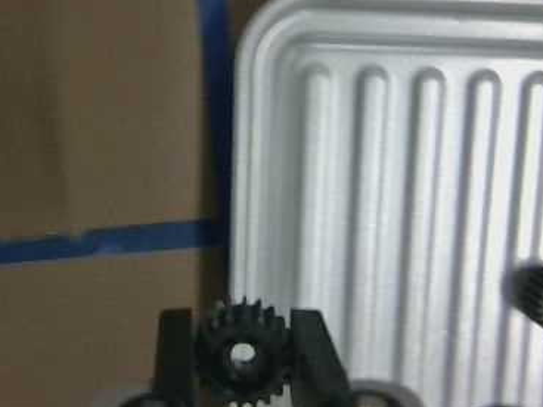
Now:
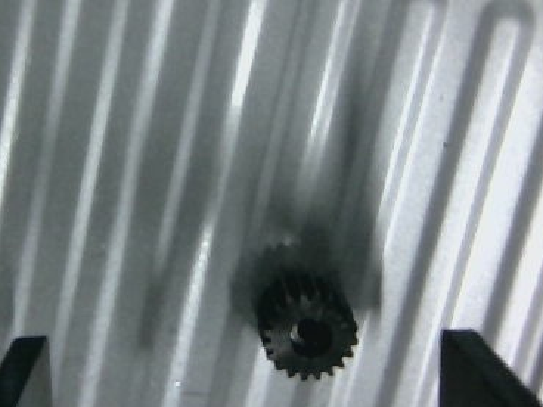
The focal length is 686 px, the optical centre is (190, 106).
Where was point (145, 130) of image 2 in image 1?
[435, 196]
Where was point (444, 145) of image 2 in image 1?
out of view
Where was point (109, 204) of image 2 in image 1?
[418, 247]
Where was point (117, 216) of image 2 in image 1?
[423, 254]
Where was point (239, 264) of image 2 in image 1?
[503, 271]
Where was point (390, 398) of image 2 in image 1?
out of view
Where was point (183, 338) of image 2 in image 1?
[473, 326]
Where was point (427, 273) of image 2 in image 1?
out of view
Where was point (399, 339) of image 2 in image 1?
out of view
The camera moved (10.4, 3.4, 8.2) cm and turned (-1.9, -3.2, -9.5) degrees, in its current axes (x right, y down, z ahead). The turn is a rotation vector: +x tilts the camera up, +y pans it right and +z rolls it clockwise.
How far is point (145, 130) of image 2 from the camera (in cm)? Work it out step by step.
In image 1: (435, 196)
Lens distortion: small
Corrected for the turn = (435, 196) rotated by (1.9, 3.2, 9.5) degrees = (461, 218)
Parallax in x = 461 - 145 = 316 px
Pixels from centre = 461 - 190 = 271 px
Depth = (focal length × move right - pixels from centre × move ahead) / parallax = (686 × 10.4 - 271 × 8.2) / 316 = (7134.4 - 2222.2) / 316 = 4912.2 / 316 = 15.5 cm
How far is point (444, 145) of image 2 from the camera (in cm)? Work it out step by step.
In image 1: out of view, so can't triangulate
Depth ≈ 15.7 cm
